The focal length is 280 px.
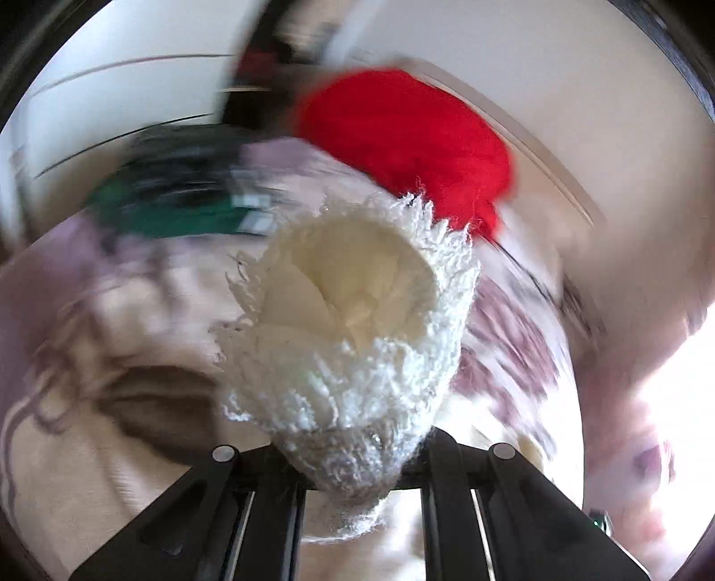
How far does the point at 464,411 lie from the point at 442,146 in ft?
3.240

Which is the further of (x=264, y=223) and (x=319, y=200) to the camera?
(x=319, y=200)

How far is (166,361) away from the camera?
29.9 cm

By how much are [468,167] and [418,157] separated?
23.4 cm

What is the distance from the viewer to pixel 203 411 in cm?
28.5

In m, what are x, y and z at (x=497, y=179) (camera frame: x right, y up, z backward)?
(0.646, 0.588, -1.077)

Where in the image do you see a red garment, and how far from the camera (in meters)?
(416, 148), 0.930 meters

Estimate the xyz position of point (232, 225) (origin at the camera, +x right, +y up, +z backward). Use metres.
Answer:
(-0.246, 0.152, -0.471)

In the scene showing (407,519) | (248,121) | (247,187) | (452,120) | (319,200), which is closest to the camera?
(407,519)

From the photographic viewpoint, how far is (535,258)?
4.380 ft

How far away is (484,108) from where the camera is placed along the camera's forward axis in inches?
48.90

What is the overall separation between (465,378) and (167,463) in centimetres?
56.3

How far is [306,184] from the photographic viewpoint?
0.723 meters

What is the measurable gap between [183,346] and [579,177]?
82.29 inches

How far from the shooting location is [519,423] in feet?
1.833

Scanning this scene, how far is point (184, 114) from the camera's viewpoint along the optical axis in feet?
2.605

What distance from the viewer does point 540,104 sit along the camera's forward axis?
1068 mm

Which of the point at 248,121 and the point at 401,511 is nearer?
the point at 401,511
